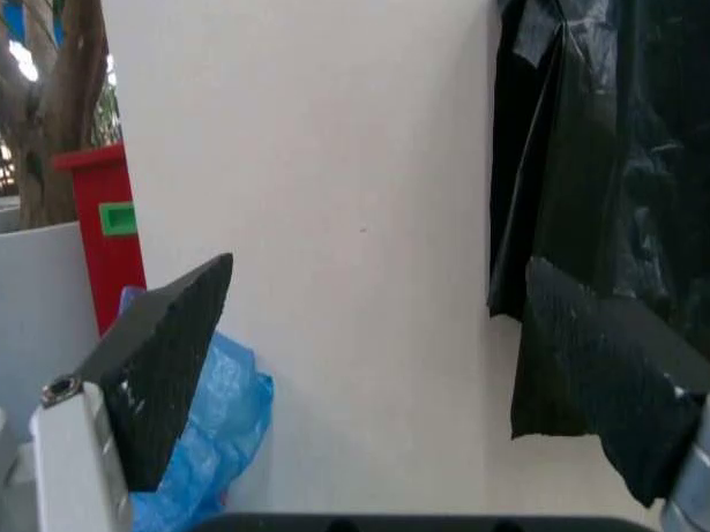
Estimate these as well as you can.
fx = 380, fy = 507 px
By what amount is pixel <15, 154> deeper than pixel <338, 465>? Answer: Around 21.8 centimeters, I think.
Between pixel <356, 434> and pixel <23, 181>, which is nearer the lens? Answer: Pixel <356, 434>, I think.
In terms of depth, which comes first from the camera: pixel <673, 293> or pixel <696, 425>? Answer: Pixel <696, 425> is nearer.
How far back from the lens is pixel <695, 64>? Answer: Around 37.3 centimeters.
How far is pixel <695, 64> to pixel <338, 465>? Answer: About 53.0 centimeters, straight-line.
